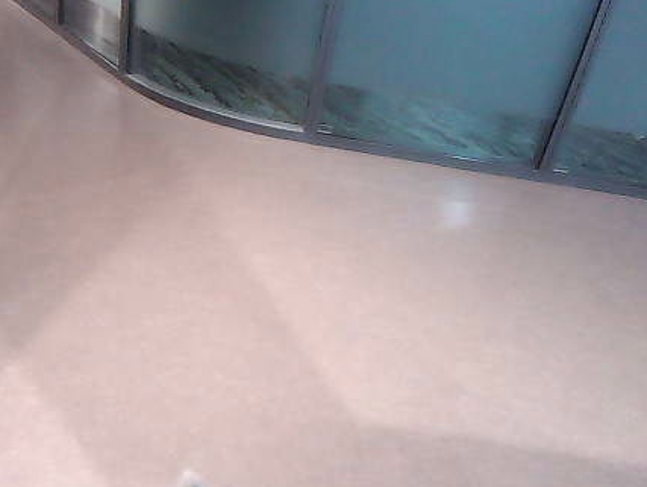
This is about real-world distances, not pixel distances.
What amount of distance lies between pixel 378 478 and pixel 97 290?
0.76 meters

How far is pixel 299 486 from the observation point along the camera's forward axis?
3.920 ft

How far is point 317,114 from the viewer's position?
8.490 ft

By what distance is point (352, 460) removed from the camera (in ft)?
4.18

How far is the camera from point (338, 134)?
263.5 cm

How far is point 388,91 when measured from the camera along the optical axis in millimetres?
2554

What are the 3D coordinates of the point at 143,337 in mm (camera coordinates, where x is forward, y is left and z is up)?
(1451, 386, -202)

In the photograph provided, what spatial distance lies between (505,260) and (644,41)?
1.00m

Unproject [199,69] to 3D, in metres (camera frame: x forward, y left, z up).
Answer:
(2.597, 0.474, 0.665)

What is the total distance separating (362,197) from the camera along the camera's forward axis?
2270 mm

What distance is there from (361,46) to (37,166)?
3.892ft

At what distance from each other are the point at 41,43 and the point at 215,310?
2.03m

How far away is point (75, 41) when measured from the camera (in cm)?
298.1

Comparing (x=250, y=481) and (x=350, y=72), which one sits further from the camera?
(x=350, y=72)

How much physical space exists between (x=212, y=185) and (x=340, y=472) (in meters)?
1.13

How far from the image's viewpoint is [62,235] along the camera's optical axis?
1732mm

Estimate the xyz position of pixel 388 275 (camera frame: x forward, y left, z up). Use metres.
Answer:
(1.874, -0.175, -0.086)

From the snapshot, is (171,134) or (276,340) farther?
(171,134)

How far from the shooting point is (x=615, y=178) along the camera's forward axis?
107.39 inches

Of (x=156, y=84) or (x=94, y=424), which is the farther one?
(x=156, y=84)

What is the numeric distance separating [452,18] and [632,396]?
1.40 meters
